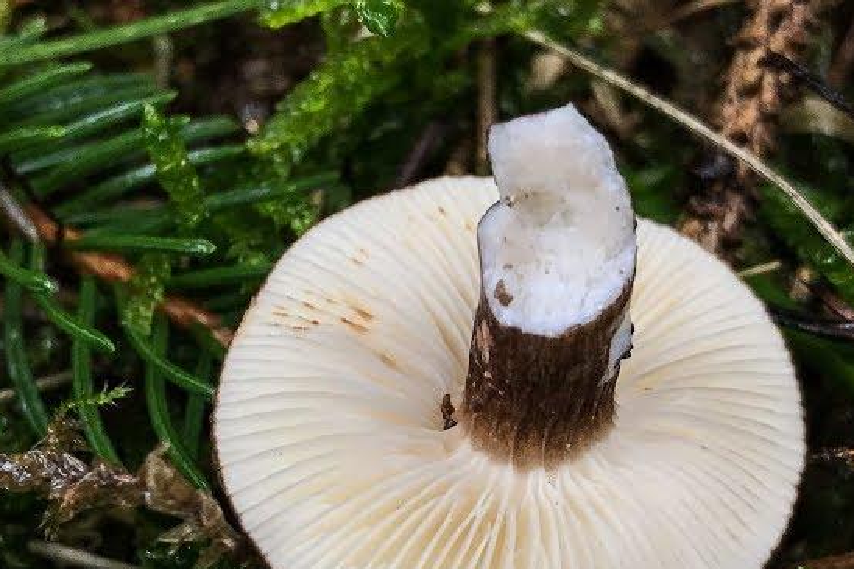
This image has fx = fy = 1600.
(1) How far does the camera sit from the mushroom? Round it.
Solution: 14 cm.
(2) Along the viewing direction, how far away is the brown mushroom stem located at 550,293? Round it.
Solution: 13 cm.
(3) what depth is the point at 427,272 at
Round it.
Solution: 15 cm.
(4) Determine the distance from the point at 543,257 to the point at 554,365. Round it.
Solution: 1 cm.
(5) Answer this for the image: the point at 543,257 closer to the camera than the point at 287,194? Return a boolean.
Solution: True
